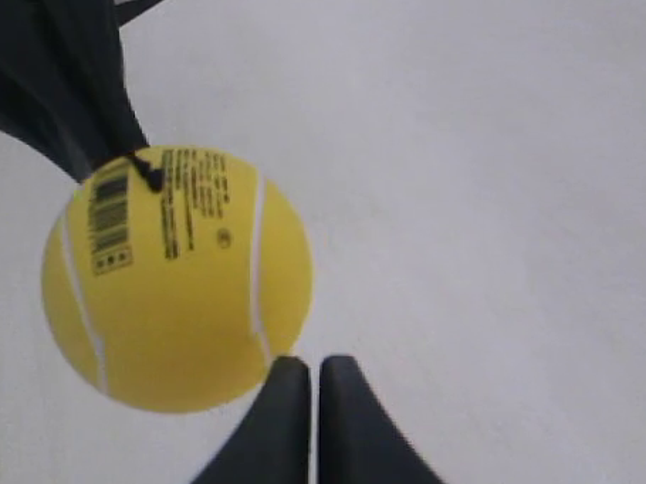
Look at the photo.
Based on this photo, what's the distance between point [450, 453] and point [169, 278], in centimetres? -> Just about 16.8 centimetres.
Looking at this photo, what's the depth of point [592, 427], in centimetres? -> It's about 25.6 centimetres away.
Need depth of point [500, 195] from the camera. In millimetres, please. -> It's roughly 360 millimetres from the lens.
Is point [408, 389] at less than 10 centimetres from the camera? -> No
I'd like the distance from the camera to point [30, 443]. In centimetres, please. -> That's 28.8 centimetres.
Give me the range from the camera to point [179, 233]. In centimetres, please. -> The depth is 12.4 centimetres.
